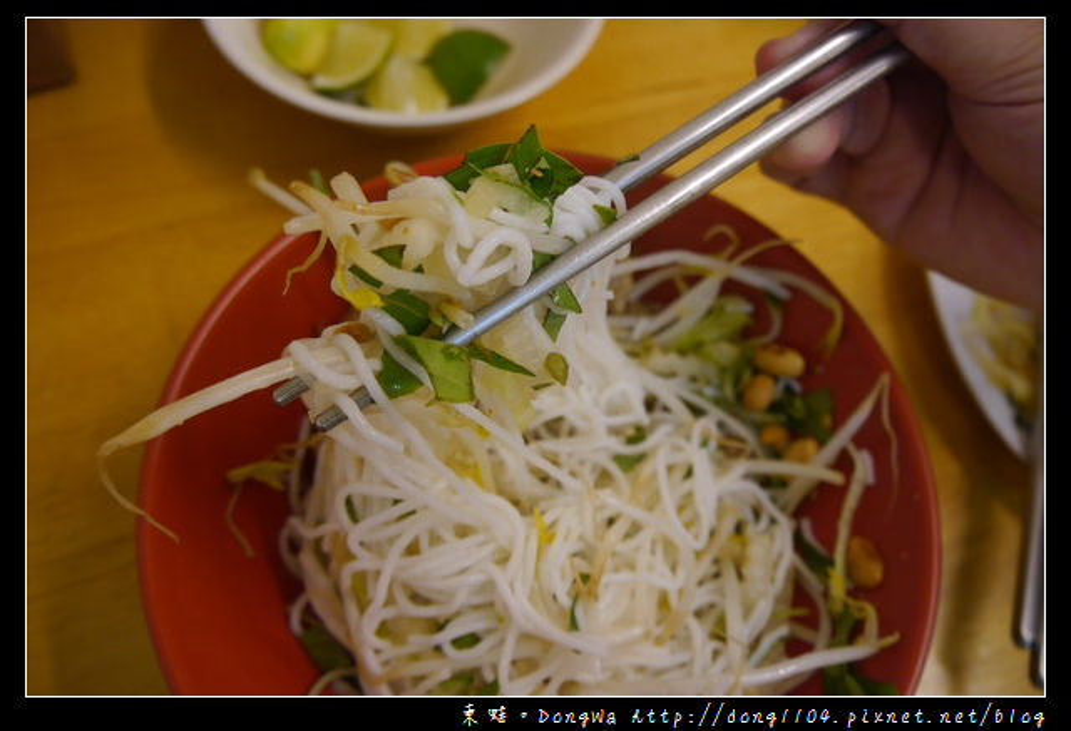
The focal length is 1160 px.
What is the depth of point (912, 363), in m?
0.360
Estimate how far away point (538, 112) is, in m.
0.392
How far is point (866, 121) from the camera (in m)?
0.342
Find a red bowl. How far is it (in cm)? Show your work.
Pixel: (260, 589)
Endpoints: (146, 495), (922, 442)
Apparent size = √((922 − 146)² + (495 − 442)²) = 778 px
Actual size ≈ 18.9 cm
Distance = focal length × actual size / apparent size = 1160 × 18.9 / 778 = 28.2 cm
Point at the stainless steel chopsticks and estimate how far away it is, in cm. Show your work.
Pixel: (690, 181)
Endpoints: (318, 422), (891, 40)
Apparent size = √((891 − 318)² + (422 − 40)²) = 689 px
Actual size ≈ 14.5 cm
Distance = focal length × actual size / apparent size = 1160 × 14.5 / 689 = 24.4 cm
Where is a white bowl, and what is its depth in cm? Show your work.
Pixel: (499, 92)
Endpoints: (238, 69), (589, 49)
Apparent size = √((589 − 238)² + (69 − 49)²) = 352 px
Actual size ≈ 11.2 cm
Distance = focal length × actual size / apparent size = 1160 × 11.2 / 352 = 36.9 cm
